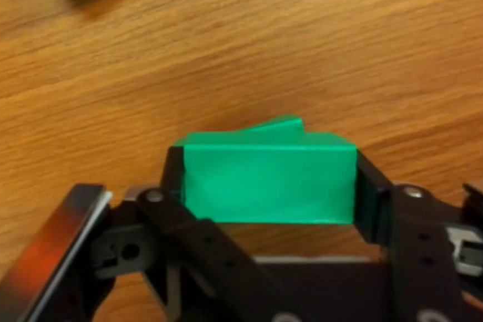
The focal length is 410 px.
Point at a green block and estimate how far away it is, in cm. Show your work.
Pixel: (270, 174)
Edges: (185, 168), (355, 170)
Size in pixels = sqrt((355 - 185)^2 + (170 - 168)^2) = 170 px
Actual size ≈ 6.2 cm
Depth = focal length * actual size / size in pixels = 410 * 6.2 / 170 = 15.0 cm
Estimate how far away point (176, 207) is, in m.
0.115
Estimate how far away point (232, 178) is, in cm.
14.9
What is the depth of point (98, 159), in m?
0.222
